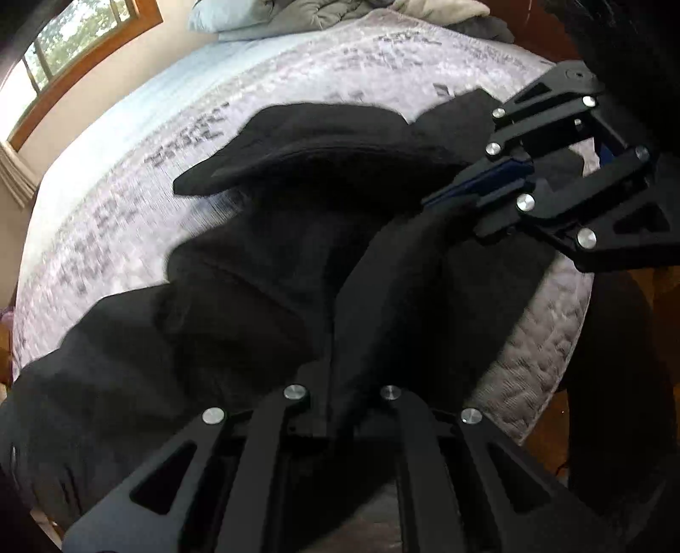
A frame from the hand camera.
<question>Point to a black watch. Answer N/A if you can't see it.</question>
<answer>N/A</answer>
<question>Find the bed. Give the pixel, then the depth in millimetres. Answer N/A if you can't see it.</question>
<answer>(x=127, y=204), 267 millimeters</answer>
